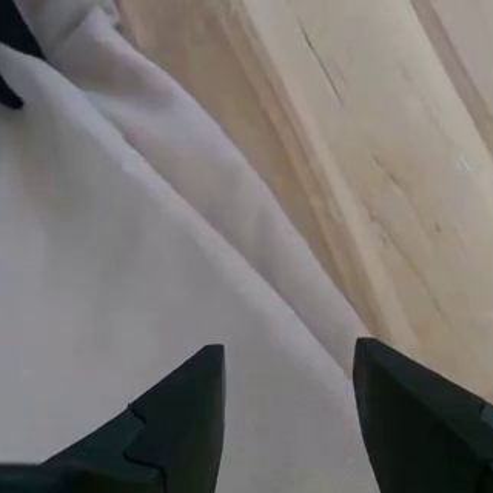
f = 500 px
Does the extended centerline of the gripper come within 3.6 centimeters of the cloth @ <10, 254>?
A: Yes
B: No
B
What's the camera's distance to the cloth @ <10, 254>?
A: 1.7 centimeters
B: 3.6 centimeters
C: 7.7 centimeters
D: 16.1 centimeters
D
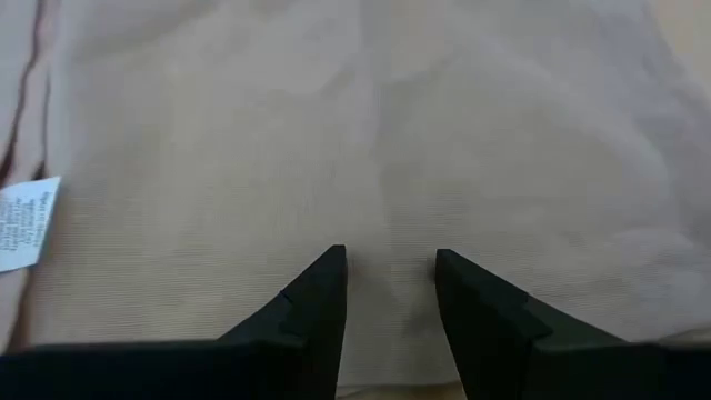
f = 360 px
What's the camera's distance to the cloth @ <274, 128>?
A: 12.6 centimeters
B: 21.5 centimeters
A
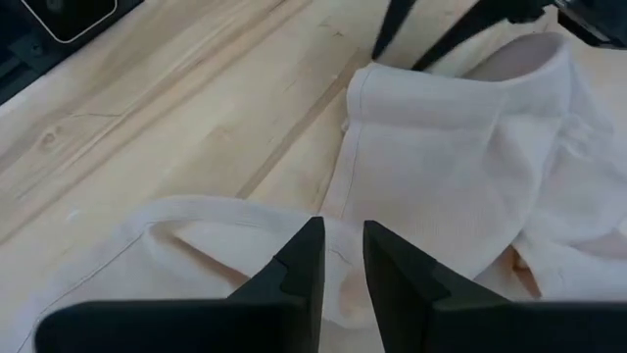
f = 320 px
What's the camera's distance to the cloth @ <449, 187>?
A: 11.3 centimeters
B: 17.0 centimeters
C: 25.6 centimeters
B
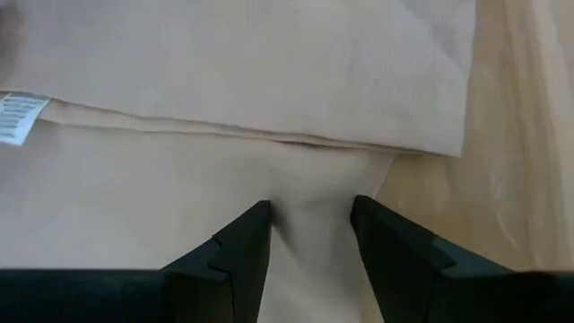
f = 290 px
What's the camera's distance to the small white tag @ <14, 135>?
A: 7.5 centimeters
B: 12.6 centimeters
B
